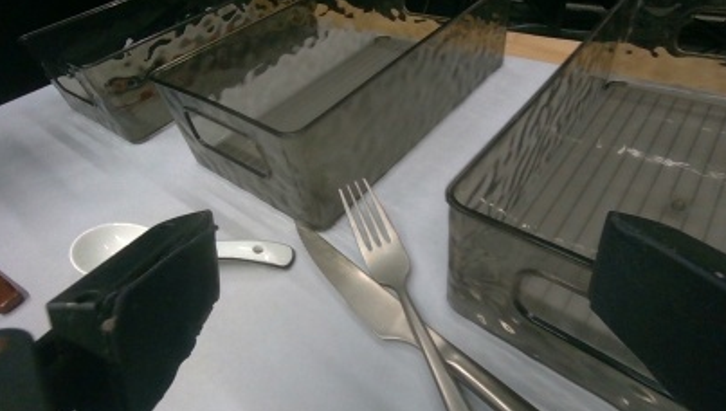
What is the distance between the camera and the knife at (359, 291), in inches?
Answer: Its depth is about 8.3 inches.
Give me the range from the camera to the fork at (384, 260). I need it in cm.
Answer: Close to 21.9 centimetres.
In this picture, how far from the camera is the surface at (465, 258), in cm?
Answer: Estimated at 15.9 centimetres.
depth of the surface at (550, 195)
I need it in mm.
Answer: I'd estimate 240 millimetres.
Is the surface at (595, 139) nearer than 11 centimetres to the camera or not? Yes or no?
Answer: no
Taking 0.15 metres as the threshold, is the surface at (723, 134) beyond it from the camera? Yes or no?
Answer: yes
